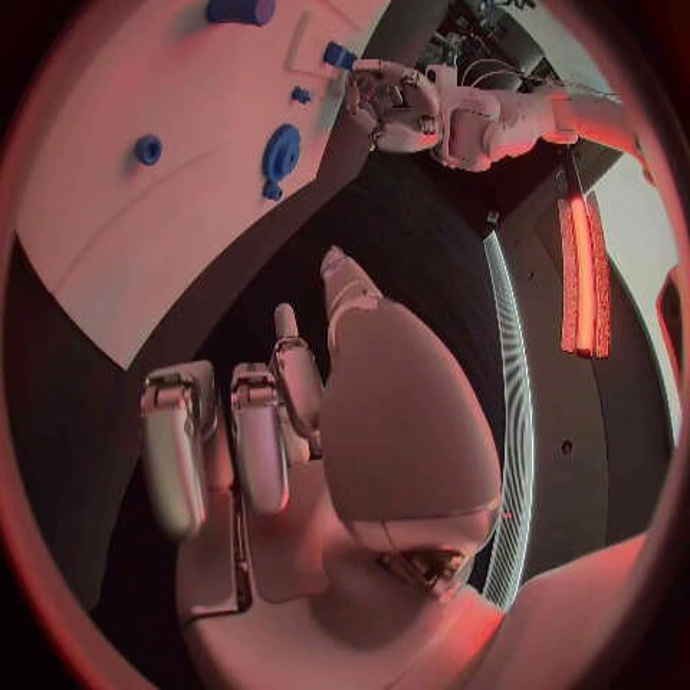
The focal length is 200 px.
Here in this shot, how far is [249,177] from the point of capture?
0.171 metres

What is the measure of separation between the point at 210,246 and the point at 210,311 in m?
0.110

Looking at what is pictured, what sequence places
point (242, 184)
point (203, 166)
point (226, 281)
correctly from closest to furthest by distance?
point (203, 166), point (242, 184), point (226, 281)

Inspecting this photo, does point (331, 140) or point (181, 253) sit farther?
point (331, 140)

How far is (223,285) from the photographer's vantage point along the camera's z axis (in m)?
0.262

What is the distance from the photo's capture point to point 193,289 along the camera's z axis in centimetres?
19.4

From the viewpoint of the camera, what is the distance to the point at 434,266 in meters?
1.443

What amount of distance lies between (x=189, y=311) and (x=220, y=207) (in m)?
0.116

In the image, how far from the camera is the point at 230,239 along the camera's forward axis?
20.6 cm

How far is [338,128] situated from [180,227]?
31.8cm

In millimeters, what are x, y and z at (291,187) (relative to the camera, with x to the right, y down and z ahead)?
(-83, -213, 281)

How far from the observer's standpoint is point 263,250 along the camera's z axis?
337mm

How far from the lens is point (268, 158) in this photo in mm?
170

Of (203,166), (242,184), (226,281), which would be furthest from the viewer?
(226,281)

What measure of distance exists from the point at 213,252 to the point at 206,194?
6.7cm

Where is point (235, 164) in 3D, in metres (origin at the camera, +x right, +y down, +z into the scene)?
(-0.101, -0.139, 0.139)

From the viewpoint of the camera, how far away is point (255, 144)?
0.144 meters

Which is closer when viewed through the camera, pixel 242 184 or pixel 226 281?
pixel 242 184

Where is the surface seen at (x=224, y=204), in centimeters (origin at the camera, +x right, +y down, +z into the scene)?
(-12.1, -11.7, 16.2)

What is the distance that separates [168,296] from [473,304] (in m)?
1.992

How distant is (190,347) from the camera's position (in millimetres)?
243

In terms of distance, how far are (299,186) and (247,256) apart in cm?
14.2
